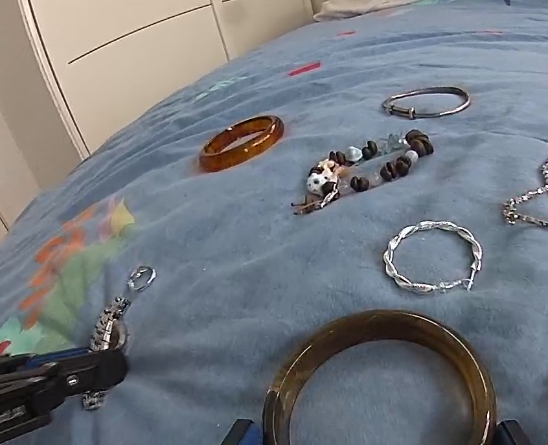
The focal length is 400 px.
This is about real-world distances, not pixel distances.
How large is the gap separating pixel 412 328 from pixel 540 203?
0.302 ft

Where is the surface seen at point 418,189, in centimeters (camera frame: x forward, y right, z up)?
(19.5, 7.2, 1.9)

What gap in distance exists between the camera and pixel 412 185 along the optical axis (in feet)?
0.656

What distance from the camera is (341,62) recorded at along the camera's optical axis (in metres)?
0.499

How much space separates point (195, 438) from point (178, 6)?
1522 mm

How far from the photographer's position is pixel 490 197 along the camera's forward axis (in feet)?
0.550

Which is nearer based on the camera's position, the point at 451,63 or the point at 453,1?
the point at 451,63

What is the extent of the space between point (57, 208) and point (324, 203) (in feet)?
1.363

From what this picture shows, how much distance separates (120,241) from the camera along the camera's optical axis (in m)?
0.282

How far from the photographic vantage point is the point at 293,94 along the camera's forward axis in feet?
1.334

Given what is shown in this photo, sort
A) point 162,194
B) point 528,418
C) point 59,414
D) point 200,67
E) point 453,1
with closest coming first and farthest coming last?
point 528,418
point 59,414
point 162,194
point 453,1
point 200,67

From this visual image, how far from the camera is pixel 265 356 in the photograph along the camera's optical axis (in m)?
0.147

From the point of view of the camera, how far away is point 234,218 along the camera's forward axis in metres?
0.240

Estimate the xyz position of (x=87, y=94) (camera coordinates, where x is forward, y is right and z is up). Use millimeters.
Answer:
(1103, -590, 418)

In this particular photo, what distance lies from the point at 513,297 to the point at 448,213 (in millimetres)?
59

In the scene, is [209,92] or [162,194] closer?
[162,194]

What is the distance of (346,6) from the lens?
4.204 ft

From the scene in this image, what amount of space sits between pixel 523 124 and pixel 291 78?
1.012ft

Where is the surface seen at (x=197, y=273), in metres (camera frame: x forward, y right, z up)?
(0.213, -0.042, -0.025)

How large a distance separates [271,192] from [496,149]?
0.445ft

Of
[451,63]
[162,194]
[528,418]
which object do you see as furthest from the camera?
[451,63]

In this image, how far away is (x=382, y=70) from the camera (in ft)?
1.280

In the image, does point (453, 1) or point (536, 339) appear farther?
point (453, 1)
